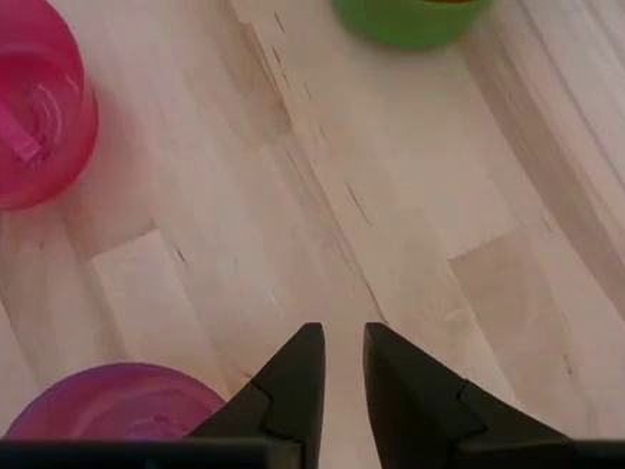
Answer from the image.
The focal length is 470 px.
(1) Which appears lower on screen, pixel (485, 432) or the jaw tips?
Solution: Pixel (485, 432)
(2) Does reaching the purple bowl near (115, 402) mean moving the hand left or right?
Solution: Left
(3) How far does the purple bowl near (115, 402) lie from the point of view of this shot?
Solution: ~240 mm
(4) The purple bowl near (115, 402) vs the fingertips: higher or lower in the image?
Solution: Lower
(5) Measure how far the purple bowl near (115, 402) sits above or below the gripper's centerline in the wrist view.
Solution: 97 mm down
